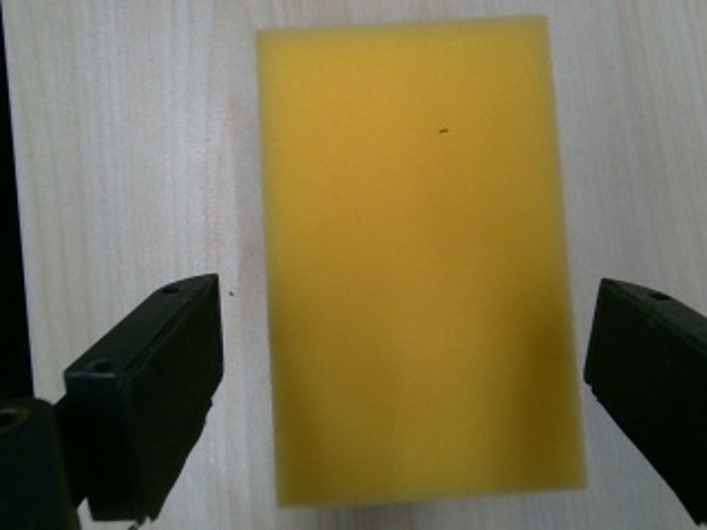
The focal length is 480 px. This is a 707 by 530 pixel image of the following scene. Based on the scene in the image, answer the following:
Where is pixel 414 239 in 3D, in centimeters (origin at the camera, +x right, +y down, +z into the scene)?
(1.4, -0.6, 10.7)

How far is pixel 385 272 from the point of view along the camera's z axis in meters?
0.107

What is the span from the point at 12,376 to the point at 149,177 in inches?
6.60

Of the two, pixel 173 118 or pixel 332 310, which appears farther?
pixel 173 118

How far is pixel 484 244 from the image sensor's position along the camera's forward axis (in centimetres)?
10.7

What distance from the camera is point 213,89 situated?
14.6 cm

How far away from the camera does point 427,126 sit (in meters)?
0.109

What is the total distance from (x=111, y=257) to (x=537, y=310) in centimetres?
12.0

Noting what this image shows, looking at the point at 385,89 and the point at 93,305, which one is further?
the point at 93,305

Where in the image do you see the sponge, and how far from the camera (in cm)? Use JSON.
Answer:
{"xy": [420, 255], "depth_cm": 10.7}

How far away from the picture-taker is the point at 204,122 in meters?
0.146

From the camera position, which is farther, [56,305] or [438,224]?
[56,305]

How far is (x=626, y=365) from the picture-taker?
0.080m

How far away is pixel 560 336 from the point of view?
10.0 cm

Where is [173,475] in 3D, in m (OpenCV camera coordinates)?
(-0.027, 0.032, 0.072)

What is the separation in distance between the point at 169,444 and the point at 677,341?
7.6 centimetres

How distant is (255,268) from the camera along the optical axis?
0.143 meters

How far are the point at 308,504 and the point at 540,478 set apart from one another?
0.052m
